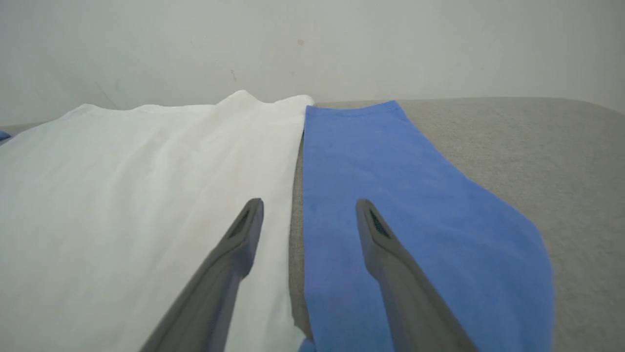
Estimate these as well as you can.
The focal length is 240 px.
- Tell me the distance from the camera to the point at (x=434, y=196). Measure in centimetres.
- From the viewpoint of this photo, the point at (x=434, y=196) is 16.5 centimetres away.
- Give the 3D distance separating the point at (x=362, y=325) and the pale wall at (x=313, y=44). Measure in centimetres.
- The Euclidean distance from the point at (x=362, y=325) to the pale wall at (x=313, y=44) measures 43.5 centimetres.
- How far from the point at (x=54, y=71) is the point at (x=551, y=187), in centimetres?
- The distance separating the point at (x=551, y=187) and the point at (x=54, y=71) is roughly 75.4 centimetres.
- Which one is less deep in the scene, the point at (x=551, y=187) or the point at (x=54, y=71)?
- Looking at the point at (x=551, y=187) and the point at (x=54, y=71), what sits nearer the lens is the point at (x=551, y=187).
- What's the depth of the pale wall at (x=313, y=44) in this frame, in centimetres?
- From the viewpoint of this photo, the pale wall at (x=313, y=44) is 40.6 centimetres away.
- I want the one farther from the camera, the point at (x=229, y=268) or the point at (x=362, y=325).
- Between the point at (x=229, y=268) and the point at (x=362, y=325), the object deeper in the scene is the point at (x=362, y=325).
